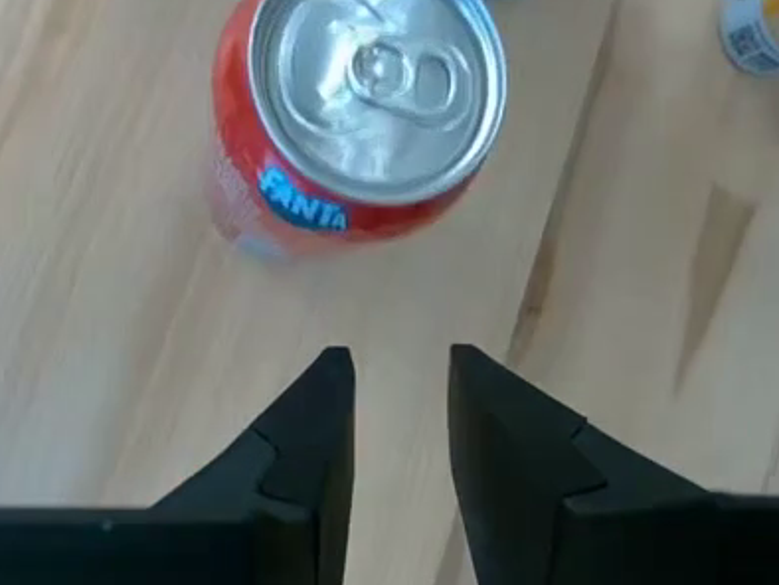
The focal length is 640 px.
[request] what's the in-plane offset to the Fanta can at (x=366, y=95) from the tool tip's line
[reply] Left 5mm, up 44mm.
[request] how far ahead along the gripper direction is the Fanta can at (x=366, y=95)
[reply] 32mm.
